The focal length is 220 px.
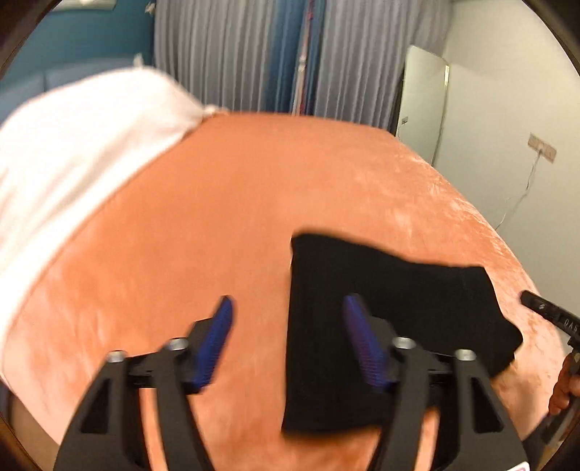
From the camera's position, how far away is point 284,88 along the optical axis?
1.599 meters

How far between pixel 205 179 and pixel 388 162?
0.648 meters

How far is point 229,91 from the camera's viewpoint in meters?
1.623

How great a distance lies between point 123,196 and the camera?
0.438 meters

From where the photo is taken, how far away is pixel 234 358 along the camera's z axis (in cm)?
20.4

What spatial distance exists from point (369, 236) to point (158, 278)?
13.90 inches

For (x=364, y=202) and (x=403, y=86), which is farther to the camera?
(x=403, y=86)

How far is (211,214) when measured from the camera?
0.399 meters

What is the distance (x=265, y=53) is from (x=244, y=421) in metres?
2.166

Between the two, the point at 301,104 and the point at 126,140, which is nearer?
the point at 126,140

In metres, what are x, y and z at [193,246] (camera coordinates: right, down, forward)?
(-0.154, 0.006, 0.329)

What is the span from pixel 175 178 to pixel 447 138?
221.6cm

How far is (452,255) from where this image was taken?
14.46 inches

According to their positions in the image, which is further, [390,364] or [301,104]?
[301,104]

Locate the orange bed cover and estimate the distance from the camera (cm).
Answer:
(218, 217), 39.2 cm

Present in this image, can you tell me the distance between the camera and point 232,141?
78.6 cm

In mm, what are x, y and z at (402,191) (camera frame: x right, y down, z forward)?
(312, -145, 567)

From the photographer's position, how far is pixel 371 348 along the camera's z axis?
2.88 inches

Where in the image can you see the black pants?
(406, 302)
